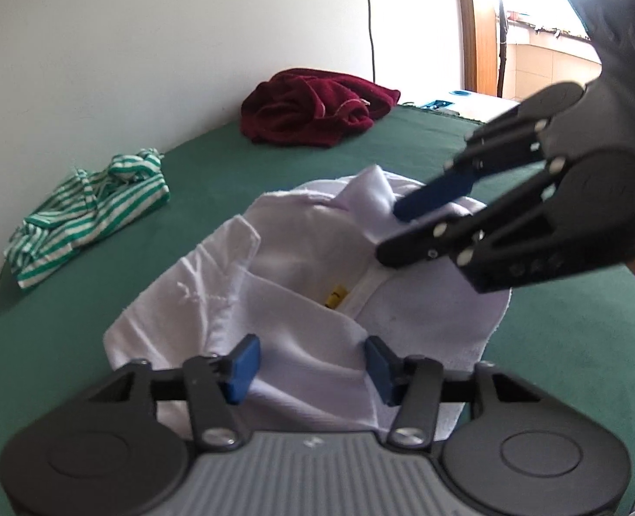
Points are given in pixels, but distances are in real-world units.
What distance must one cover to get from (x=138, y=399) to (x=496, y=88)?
183.9 cm

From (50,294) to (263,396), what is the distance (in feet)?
1.05

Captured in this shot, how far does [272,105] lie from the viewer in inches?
20.36

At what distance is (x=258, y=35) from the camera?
1.941ft

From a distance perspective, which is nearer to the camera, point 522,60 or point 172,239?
point 172,239

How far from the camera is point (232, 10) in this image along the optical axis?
52.3 centimetres

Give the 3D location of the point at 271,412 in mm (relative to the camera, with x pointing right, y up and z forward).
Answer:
(-20, -68, 131)

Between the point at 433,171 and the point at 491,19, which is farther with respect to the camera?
the point at 491,19

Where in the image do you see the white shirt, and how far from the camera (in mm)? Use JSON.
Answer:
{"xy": [289, 296], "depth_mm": 154}

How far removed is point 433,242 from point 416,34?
1131mm

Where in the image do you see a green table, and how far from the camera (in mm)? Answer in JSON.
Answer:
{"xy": [228, 178], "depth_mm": 407}

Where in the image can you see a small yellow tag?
[335,297]

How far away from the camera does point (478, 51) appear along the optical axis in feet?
3.66

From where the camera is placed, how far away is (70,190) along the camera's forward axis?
356 millimetres

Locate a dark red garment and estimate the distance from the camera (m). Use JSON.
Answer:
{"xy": [315, 109], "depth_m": 0.460}

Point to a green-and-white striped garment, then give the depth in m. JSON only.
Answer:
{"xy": [89, 209], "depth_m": 0.354}

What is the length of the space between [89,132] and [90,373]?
19.12 inches

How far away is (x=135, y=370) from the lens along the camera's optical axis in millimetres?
81

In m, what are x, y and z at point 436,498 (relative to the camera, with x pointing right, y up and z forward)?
(0.021, -0.042, 0.042)

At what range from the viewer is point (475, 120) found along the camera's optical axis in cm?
46.4

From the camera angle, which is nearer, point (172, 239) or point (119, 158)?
point (172, 239)

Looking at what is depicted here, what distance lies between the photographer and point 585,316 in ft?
0.55
